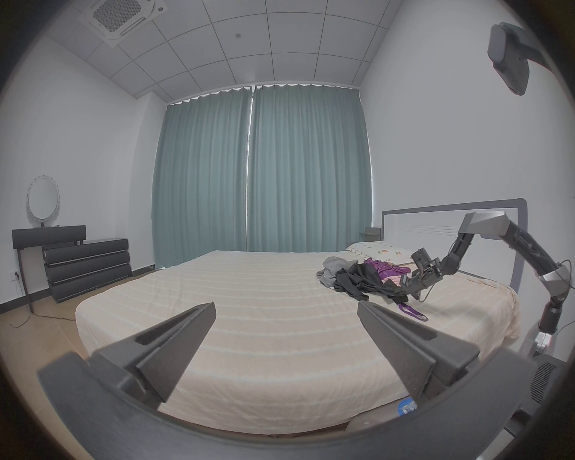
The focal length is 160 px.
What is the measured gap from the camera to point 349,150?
1913mm

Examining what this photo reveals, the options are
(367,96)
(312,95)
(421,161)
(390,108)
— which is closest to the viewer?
(421,161)

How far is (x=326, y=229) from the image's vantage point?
77.87 inches

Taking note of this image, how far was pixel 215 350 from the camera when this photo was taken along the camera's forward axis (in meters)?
0.318

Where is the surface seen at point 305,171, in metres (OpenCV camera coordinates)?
(0.244, -0.755, 1.934)

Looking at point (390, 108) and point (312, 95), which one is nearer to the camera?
point (390, 108)

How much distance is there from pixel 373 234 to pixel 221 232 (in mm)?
1966

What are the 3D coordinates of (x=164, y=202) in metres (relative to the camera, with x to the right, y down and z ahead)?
(-1.887, -0.421, 1.984)

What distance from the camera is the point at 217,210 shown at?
77.85 inches

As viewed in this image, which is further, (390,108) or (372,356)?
(390,108)

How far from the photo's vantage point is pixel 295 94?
187.0cm

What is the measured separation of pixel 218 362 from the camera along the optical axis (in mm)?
280

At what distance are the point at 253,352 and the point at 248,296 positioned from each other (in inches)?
12.82

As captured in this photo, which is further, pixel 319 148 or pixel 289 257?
pixel 319 148

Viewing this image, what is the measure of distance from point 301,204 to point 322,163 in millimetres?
623

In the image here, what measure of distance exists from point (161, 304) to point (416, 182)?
1891mm

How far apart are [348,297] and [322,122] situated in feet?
7.286

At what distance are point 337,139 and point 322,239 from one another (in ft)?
4.586

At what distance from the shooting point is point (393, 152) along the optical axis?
1.370 meters

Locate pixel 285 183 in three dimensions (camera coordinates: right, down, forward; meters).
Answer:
(-0.020, -0.594, 1.947)

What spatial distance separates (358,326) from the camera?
41.9 centimetres

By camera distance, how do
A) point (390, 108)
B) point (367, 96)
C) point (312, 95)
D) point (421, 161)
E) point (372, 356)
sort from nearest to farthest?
point (372, 356) < point (421, 161) < point (390, 108) < point (367, 96) < point (312, 95)

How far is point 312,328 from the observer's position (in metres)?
0.435
